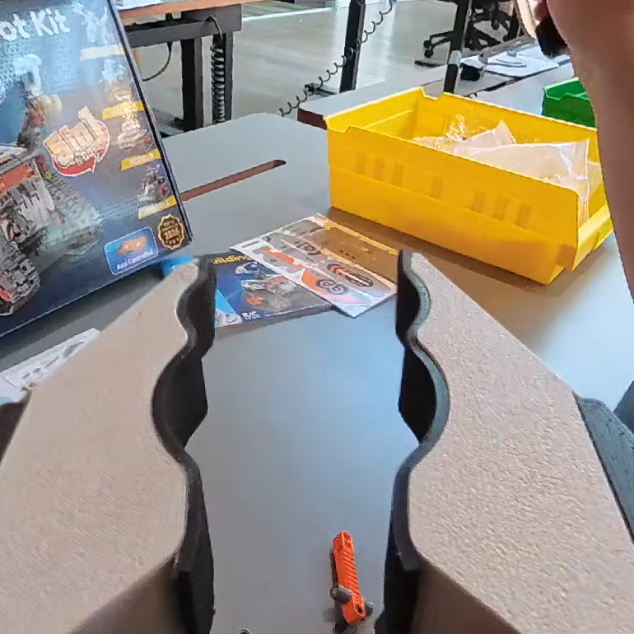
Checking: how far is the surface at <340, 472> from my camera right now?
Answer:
about 42.2 centimeters
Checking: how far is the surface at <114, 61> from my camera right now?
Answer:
about 55.4 centimeters
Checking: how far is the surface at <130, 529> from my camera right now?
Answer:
about 7.4 centimeters
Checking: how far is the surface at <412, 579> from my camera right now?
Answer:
about 7.1 centimeters
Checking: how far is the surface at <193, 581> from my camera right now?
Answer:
about 7.2 centimeters
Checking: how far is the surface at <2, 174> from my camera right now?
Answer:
about 47.6 centimeters
